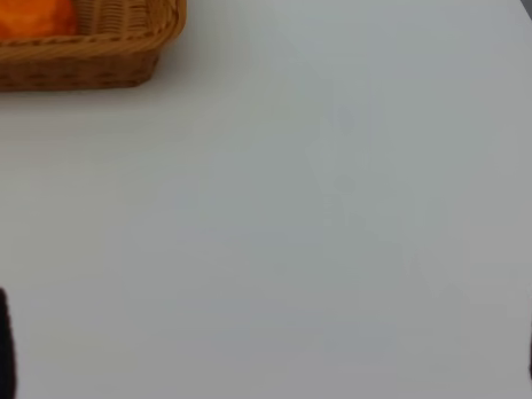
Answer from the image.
1. For alignment with the orange, is a rightward move of the end effector required? (Y/N)
N
2. Determine the axial distance between the fingertips and the orange. [cm]
40.3 cm
